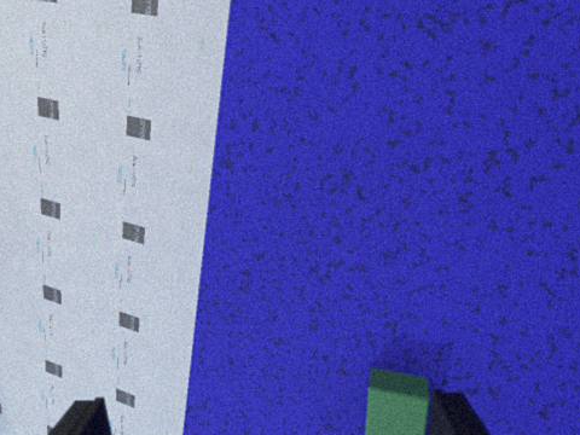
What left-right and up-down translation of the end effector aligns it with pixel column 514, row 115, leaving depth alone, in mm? 87 mm right and 72 mm up to line up with pixel column 514, row 115.
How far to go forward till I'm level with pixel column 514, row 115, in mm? About 67 mm.
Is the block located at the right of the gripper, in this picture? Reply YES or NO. YES.
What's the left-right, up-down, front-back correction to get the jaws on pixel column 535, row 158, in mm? Roughly 96 mm right, 57 mm up and 63 mm forward.
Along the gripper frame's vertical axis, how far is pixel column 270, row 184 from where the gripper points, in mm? Estimate: 42 mm up.
